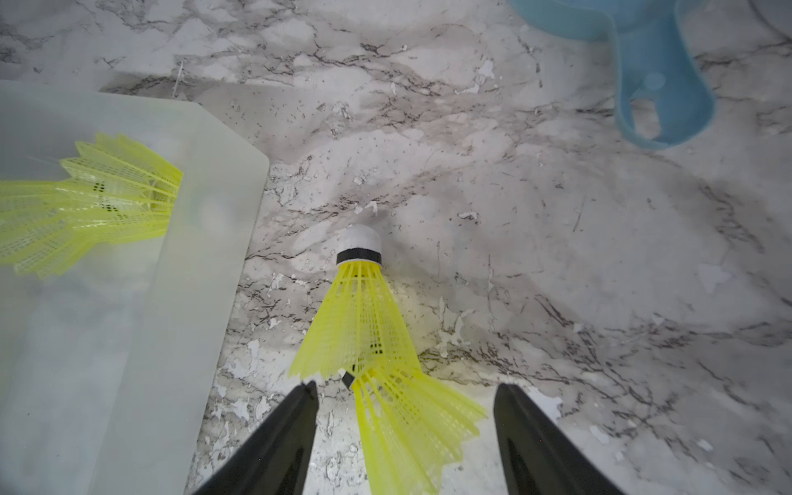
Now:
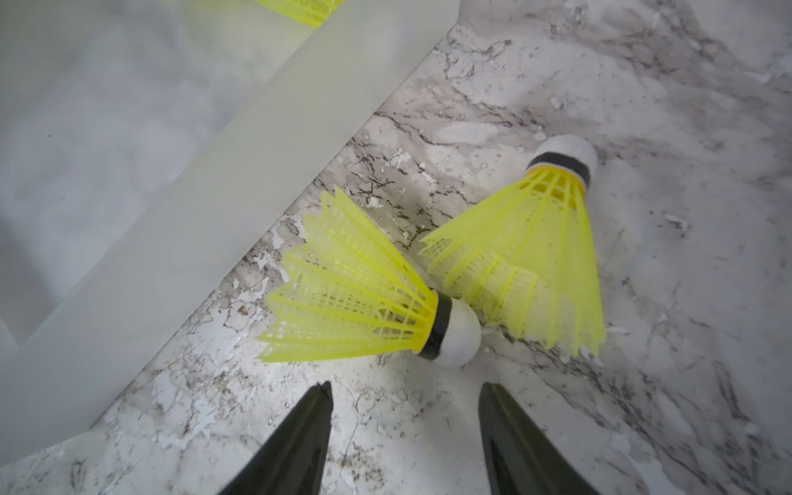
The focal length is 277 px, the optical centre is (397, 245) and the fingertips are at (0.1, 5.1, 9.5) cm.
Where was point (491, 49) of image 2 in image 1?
[301, 169]
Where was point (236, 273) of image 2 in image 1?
[204, 432]
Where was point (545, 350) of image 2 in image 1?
[429, 355]
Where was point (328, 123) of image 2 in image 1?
[207, 291]
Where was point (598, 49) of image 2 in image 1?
[367, 129]
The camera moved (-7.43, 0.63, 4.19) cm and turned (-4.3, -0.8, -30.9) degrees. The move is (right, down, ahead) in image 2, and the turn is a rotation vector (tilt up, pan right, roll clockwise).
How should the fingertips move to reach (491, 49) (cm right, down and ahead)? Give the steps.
Same point in image 1: (301, 169)
Lens distortion: small
Corrected for the turn = (301, 169) rotated by (4.3, 0.8, 30.9) degrees = (362, 108)
Shift in x = 362 - 491 = -129 px
Pixels from centre = 362 - 397 = -35 px
Depth = (focal length * move right - pixels from centre * move ahead) / shift = (277 * (-7.43) - (-35) * 4.19) / (-129) = (-2058.11 - (-146.65)) / (-129) = -1911.46 / (-129) = 14.8 cm
Right of the camera: about 5.0 cm
Down from the camera: about -9.8 cm
From the fingertips = (right, down, depth) - fingertips = (5.0, -9.8, 14.8) - (0.1, 5.1, 9.5) = (4.9, -14.9, 5.3) cm
If I closed now, would that point be between the fingertips? no
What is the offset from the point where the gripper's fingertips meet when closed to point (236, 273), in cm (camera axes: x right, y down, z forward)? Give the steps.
Same point in image 1: (204, 432)
Lens distortion: small, but non-square pixels can throw off triangulation
Depth by eye: about 14.1 cm
Right of the camera = (x - centre x) * depth / focal length = (236 - 397) * 14.1 / 277 = -8.2 cm
Down from the camera = (y - centre y) * depth / focal length = (273 - 245) * 14.1 / 277 = 1.4 cm
From the fingertips = (right, down, depth) - fingertips = (-8.2, 1.4, 14.1) - (0.1, 5.1, 9.5) = (-8.3, -3.7, 4.6) cm
If I closed now, would that point be between the fingertips? no
